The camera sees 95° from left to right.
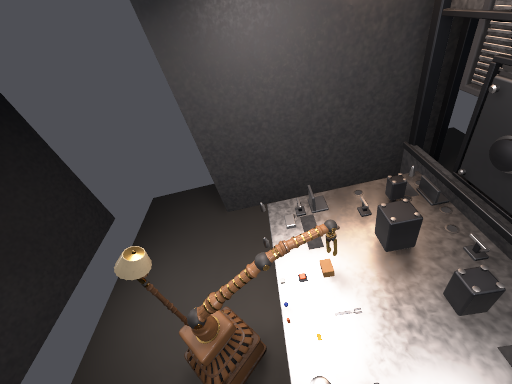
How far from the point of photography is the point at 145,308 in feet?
9.976

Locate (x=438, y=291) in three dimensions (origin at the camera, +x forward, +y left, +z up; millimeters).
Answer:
(1641, -1279, -697)

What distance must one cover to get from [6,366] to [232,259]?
2.733 m

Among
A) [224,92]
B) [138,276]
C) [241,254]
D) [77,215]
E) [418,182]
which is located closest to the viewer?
[138,276]

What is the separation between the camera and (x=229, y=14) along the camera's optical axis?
2.336m

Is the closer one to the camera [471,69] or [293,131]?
[471,69]

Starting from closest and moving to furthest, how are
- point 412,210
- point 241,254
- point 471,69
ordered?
point 412,210
point 471,69
point 241,254

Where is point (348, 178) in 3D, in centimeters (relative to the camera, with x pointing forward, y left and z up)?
(372.2, -147.0, 21.5)

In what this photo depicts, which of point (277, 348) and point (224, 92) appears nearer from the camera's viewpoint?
point (277, 348)

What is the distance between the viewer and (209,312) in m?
1.712

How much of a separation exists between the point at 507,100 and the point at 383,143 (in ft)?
5.601

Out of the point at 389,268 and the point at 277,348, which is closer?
the point at 389,268

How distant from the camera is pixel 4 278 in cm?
276.9

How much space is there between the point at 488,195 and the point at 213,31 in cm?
296.7

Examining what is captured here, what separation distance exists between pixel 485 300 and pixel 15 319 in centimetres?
451.9

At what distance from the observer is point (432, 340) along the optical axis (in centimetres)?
144.9

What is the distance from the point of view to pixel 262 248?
3.301m

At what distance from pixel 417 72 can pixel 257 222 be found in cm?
283.3

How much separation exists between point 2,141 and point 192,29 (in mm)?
2929

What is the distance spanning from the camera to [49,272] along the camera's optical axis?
327.7cm

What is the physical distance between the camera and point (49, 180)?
357.2 cm

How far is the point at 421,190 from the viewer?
2305 mm

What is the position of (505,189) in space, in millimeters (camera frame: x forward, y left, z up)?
(1813, -1931, 19)
